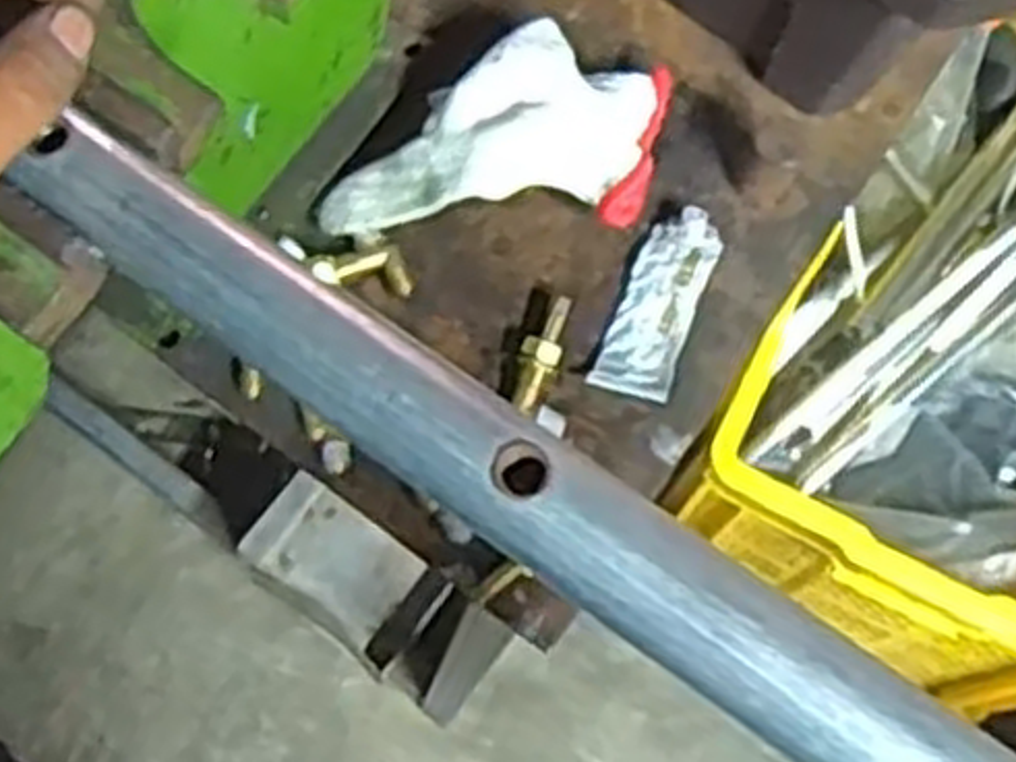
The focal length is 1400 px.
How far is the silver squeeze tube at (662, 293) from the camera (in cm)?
62.1
